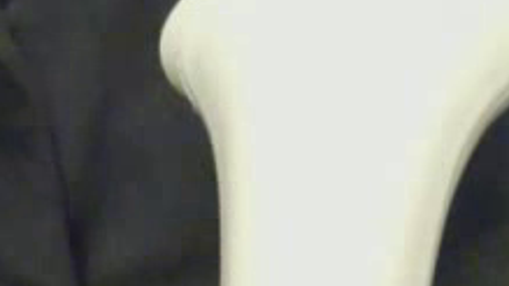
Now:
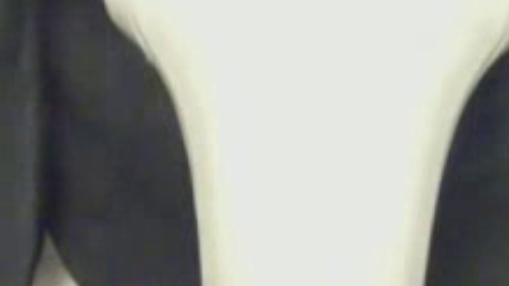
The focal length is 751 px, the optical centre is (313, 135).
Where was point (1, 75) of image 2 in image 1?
out of view
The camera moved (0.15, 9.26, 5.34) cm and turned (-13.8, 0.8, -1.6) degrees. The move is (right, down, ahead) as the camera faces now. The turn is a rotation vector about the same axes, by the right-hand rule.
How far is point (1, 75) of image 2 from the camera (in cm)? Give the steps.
Match in image 1: out of view, so can't triangulate
Depth ≈ 25.1 cm
